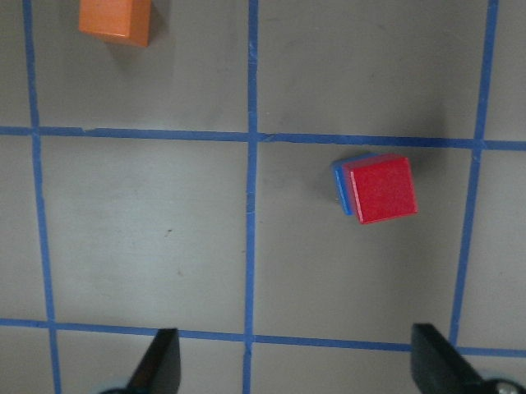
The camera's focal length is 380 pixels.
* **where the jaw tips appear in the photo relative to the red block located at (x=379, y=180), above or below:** below
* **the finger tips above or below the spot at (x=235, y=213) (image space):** below
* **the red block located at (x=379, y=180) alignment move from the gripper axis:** 3 in right and 2 in up
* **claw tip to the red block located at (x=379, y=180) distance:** 8 in
